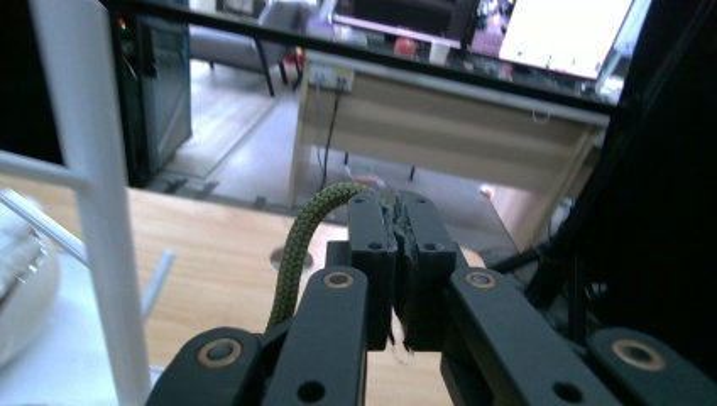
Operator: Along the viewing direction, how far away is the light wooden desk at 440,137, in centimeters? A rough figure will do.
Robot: I'd estimate 156 cm.
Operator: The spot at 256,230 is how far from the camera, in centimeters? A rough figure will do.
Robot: Close to 46 cm.
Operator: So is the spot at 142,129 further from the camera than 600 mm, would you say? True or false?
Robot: true
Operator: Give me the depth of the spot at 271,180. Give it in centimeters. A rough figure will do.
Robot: Approximately 198 cm.
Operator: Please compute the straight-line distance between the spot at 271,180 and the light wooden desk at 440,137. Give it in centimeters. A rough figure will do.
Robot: About 93 cm apart.
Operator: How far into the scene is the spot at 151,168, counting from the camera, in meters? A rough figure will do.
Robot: I'd say 1.66 m.
